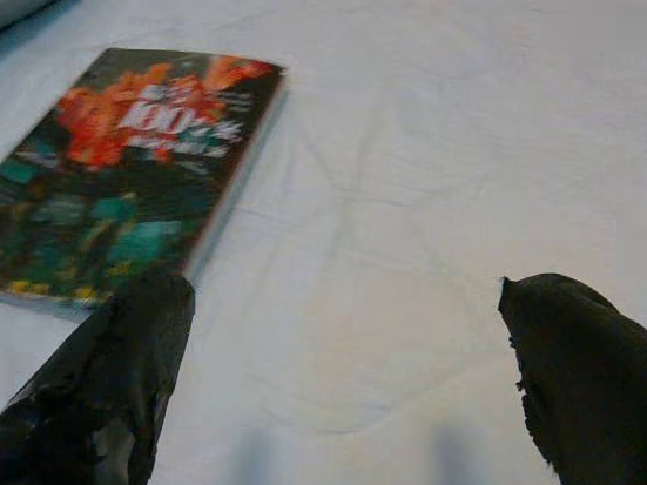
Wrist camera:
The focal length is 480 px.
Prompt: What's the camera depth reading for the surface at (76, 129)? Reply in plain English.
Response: In camera coordinates, the surface at (76, 129) has a depth of 11.4 inches.

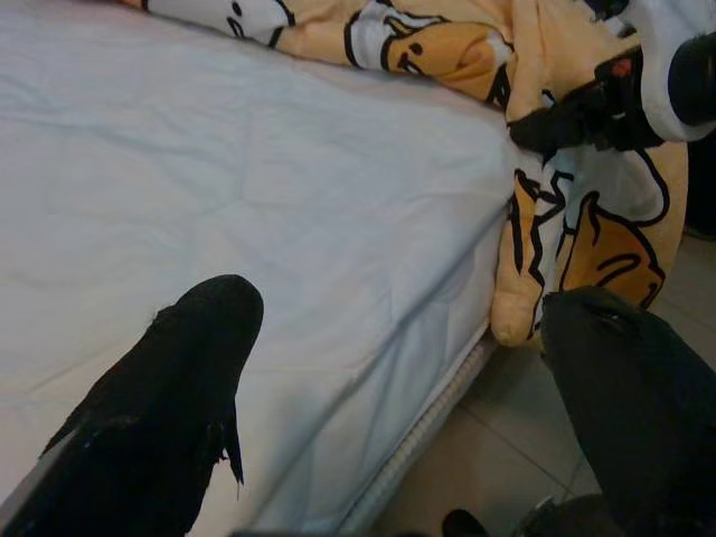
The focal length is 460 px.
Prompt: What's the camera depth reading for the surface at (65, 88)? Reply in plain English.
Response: In camera coordinates, the surface at (65, 88) has a depth of 12.5 inches.

